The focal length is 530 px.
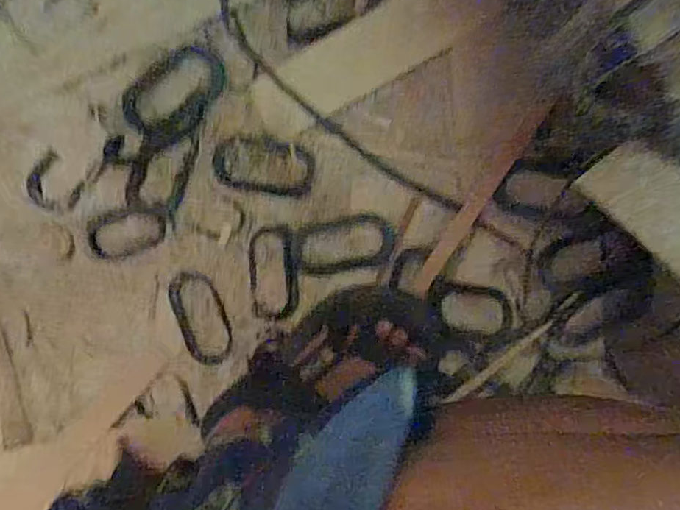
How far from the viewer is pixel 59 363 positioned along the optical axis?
0.559m

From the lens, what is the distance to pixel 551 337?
523 mm

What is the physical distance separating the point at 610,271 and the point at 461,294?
0.476 feet

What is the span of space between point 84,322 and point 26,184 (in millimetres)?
152

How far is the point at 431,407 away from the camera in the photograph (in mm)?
552

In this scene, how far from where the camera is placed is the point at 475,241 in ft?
1.731

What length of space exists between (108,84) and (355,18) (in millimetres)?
248

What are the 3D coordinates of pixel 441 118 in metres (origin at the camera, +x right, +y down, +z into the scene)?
(0.102, -0.136, 0.519)

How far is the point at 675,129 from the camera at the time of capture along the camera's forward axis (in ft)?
1.020

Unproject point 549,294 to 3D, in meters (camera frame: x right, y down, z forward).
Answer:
(0.204, 0.038, 0.510)

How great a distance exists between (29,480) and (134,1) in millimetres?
497

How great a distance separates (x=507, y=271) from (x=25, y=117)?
50.1 cm

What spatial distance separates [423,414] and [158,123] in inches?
15.65

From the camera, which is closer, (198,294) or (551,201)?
(551,201)

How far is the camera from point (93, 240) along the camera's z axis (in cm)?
54.0

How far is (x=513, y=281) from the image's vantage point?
0.510m

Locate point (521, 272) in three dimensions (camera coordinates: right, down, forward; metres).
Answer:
(0.174, 0.017, 0.505)

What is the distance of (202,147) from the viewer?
1.694 ft

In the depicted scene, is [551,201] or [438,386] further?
[438,386]

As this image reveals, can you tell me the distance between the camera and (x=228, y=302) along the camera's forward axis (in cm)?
54.1

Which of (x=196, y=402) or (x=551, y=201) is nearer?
(x=551, y=201)
